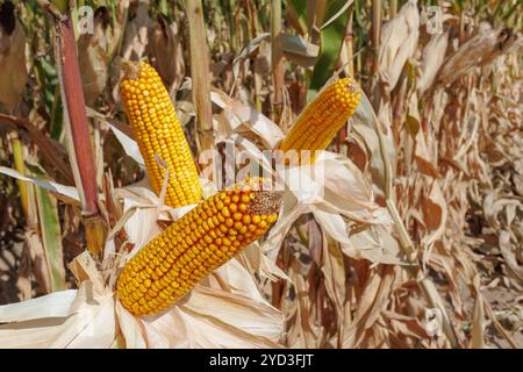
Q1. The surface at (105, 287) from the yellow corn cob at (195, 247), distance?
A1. Best guess: 4.8 inches.

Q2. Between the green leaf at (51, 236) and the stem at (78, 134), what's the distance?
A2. It's about 13.4 inches.

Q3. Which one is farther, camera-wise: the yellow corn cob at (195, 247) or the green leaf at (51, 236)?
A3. It's the green leaf.

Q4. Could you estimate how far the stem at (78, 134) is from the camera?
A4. Around 28.5 inches.

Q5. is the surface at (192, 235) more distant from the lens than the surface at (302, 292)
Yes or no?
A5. no

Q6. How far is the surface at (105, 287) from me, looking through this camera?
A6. Looks like 30.8 inches.

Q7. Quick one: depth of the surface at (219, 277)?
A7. Looks like 34.0 inches.

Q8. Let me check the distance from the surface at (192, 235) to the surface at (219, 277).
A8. Around 5.8 inches.

